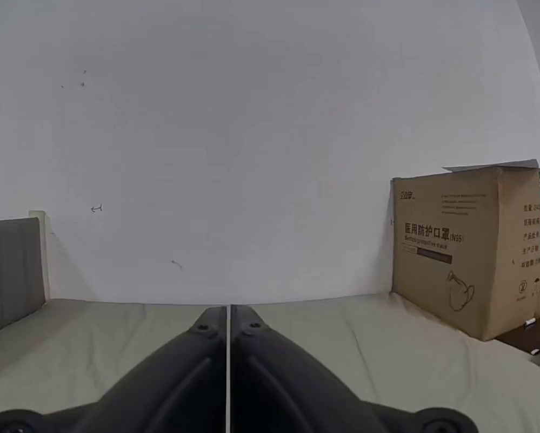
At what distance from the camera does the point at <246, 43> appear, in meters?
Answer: 1.161
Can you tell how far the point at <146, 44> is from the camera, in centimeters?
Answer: 109.6
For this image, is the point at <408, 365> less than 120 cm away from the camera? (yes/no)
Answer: yes
